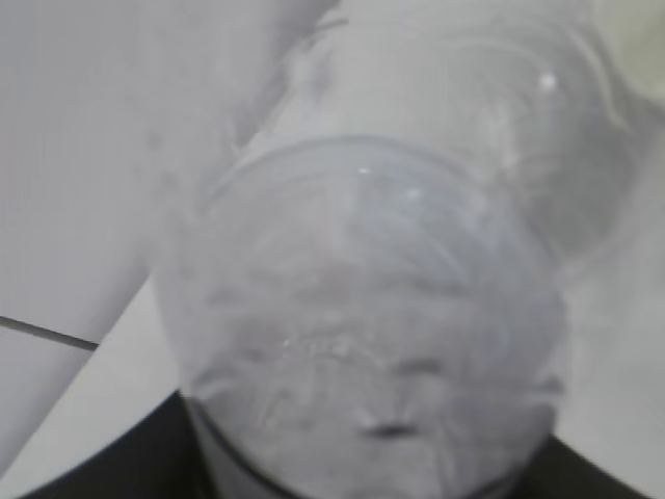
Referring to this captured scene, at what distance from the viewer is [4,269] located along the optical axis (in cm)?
33.3

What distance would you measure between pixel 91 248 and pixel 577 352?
31.6cm

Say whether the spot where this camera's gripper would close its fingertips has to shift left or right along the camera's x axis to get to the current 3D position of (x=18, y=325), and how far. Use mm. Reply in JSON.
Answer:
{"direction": "left", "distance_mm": 215}

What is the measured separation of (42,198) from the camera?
0.334 m

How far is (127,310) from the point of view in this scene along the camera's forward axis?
0.403 m

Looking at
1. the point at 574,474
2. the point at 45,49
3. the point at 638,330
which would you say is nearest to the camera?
the point at 574,474

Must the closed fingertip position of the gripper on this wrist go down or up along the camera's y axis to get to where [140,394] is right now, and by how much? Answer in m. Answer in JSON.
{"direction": "down", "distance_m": 0.080}

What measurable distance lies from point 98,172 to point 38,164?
36 millimetres

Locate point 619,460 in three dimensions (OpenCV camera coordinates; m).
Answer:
(0.117, 0.093, 0.211)

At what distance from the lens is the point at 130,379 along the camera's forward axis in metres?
0.366

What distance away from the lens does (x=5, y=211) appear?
0.322 m

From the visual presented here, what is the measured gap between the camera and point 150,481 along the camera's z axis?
6.7cm

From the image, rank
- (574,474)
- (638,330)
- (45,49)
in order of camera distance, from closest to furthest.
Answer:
(574,474), (638,330), (45,49)

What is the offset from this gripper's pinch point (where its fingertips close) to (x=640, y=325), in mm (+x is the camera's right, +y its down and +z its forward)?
(134, 10, 108)

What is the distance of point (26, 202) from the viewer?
0.328m

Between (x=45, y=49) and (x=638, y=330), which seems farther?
(x=45, y=49)

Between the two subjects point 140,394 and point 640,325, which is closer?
point 640,325

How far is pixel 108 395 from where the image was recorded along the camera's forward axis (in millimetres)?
369

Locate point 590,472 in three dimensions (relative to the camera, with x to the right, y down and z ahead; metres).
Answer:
(0.036, 0.034, 0.072)

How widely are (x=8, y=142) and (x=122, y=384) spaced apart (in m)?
0.178

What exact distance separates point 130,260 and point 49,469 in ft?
0.508

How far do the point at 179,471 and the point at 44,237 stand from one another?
323 millimetres

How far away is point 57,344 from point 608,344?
1.164 feet

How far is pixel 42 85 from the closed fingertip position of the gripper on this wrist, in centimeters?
28.8

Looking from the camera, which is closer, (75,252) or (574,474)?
(574,474)

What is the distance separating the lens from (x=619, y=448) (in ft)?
0.697

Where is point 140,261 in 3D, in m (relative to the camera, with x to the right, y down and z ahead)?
(-0.148, 0.022, 0.397)
